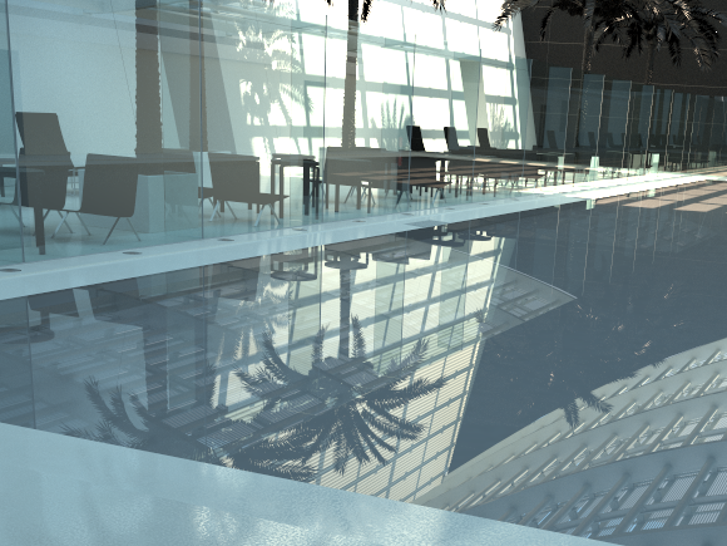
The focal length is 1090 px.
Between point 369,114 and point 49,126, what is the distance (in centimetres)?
658

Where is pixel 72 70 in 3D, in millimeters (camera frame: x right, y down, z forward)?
(-2681, -1807, 11012)

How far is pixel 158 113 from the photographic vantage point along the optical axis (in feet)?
40.0

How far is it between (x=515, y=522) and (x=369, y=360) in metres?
3.03

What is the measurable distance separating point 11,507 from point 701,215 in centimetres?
1920

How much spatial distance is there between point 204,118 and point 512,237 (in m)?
4.75

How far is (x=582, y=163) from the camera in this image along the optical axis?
27007mm

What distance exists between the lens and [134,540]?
13.1ft

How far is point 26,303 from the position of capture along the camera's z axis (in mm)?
8850

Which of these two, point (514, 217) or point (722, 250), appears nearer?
point (722, 250)

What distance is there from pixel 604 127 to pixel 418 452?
24.3 metres

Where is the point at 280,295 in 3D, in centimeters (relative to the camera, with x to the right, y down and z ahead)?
(-72, 21, 978)

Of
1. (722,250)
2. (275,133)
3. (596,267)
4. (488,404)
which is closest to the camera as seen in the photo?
(488,404)

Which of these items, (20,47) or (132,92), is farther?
(132,92)

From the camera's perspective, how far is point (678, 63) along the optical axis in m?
40.4

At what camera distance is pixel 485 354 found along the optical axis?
25.3ft

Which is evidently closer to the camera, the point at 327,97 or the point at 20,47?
the point at 20,47

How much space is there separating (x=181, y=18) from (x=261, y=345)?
5817 millimetres

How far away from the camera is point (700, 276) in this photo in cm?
1248

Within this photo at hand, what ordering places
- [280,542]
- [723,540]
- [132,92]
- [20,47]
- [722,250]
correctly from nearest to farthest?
[280,542], [723,540], [20,47], [132,92], [722,250]

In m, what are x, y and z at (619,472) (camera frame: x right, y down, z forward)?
(1.23, 0.94, 5.13)

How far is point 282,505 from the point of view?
448 cm

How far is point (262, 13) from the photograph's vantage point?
13.9 m
